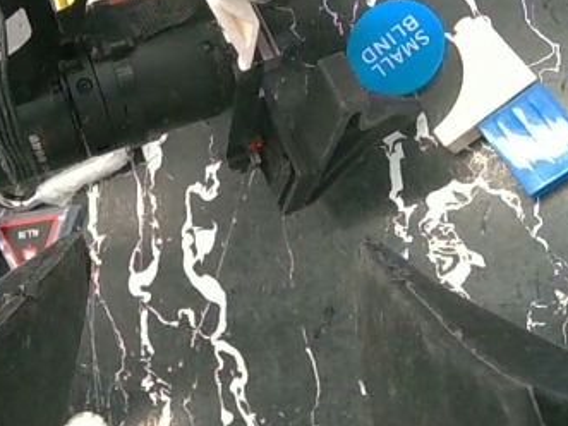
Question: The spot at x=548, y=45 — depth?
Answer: About 32.2 cm from the camera.

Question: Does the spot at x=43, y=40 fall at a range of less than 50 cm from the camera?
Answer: yes

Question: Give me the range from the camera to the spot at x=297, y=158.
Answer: Close to 26.7 cm.

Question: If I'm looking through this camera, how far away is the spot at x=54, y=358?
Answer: Roughly 11.9 cm from the viewpoint.

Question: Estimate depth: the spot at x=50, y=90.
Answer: 22.9 cm or so.

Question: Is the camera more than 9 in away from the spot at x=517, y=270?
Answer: yes

